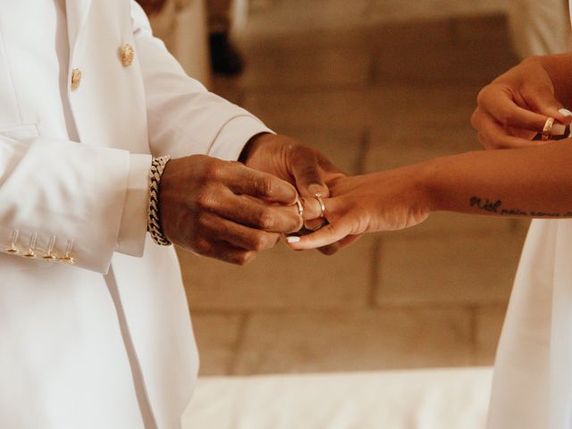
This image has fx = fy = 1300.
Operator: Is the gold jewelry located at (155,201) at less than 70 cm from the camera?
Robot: no
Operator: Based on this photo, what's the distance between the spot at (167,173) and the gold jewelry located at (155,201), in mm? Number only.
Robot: 29
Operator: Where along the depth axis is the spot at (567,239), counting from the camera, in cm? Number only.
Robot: 126.9
